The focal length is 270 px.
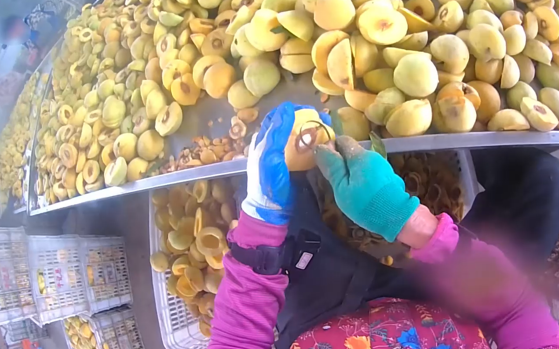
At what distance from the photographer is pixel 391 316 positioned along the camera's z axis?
0.835 ft

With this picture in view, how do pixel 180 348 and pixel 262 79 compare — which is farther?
pixel 180 348

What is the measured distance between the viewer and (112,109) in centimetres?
58.1

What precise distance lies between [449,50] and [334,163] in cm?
25.0

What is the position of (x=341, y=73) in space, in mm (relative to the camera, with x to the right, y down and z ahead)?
(82, -143, 353)

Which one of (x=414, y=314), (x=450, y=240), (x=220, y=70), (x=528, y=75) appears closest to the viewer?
(x=450, y=240)

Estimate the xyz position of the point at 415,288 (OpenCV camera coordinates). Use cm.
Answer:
(21.0, 17.7, 35.5)

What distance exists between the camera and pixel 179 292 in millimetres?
671

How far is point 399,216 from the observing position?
0.232 meters

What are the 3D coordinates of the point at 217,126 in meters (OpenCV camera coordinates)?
(-0.123, -0.096, 0.518)

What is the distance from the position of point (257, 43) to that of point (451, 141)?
340 millimetres

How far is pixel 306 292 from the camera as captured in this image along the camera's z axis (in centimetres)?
41.4

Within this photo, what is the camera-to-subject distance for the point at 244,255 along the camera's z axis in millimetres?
302

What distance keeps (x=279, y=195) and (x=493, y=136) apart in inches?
11.86

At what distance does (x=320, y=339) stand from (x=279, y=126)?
9.28 inches

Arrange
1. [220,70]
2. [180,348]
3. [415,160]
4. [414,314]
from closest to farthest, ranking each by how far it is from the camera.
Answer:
1. [414,314]
2. [220,70]
3. [415,160]
4. [180,348]

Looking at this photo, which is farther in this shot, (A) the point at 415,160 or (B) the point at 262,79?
(A) the point at 415,160

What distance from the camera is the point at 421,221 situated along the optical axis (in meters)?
0.230

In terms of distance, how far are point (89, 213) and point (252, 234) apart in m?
1.496

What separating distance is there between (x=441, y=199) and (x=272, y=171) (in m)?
0.430

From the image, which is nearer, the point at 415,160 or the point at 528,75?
the point at 528,75

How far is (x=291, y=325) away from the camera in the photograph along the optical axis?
0.404 metres

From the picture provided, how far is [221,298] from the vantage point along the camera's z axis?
0.304 m
